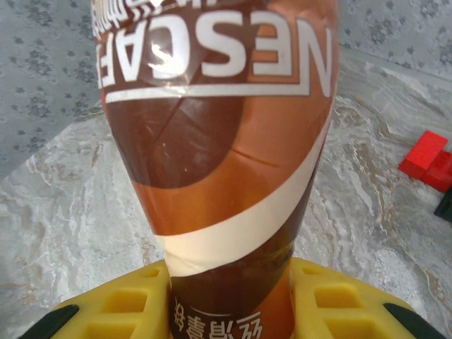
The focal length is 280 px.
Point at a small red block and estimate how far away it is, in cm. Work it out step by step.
Pixel: (431, 144)
Edge pixels: (408, 174), (438, 135)
Span in pixels = √((438 − 408)² + (174 − 135)²) = 49 px
Physical span ≈ 6.5 cm
Depth = focal length × physical span / span in pixels = 280 × 6.5 / 49 = 37.1 cm
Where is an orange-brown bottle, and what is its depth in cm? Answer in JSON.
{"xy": [219, 87], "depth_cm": 4.8}
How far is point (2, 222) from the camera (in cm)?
45.8
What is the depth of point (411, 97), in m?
0.444
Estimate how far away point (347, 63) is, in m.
0.506
